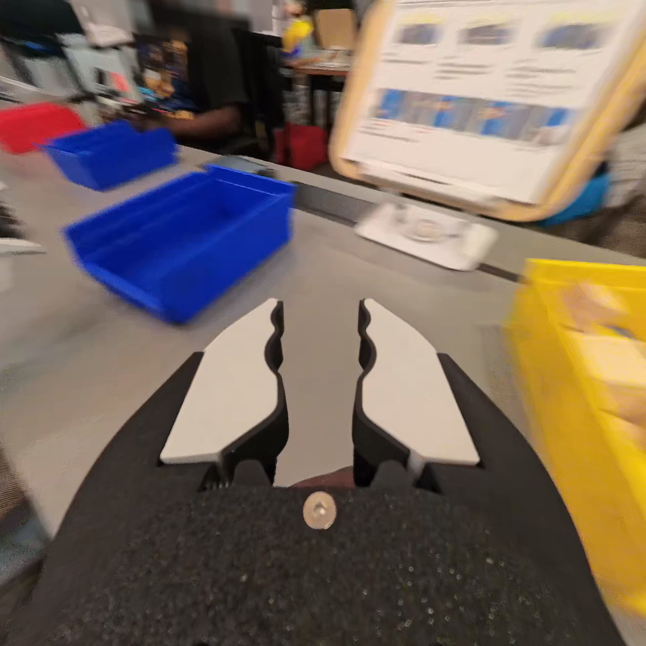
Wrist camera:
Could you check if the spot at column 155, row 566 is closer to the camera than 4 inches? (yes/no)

yes

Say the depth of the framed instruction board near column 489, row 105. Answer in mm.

Around 339 millimetres.

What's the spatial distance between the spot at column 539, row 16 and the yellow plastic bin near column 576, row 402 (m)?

~0.414 metres

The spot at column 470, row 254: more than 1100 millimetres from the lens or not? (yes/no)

no

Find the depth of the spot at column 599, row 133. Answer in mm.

It's roughly 297 millimetres from the lens.

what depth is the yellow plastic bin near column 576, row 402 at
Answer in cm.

It's about 22.3 centimetres away.

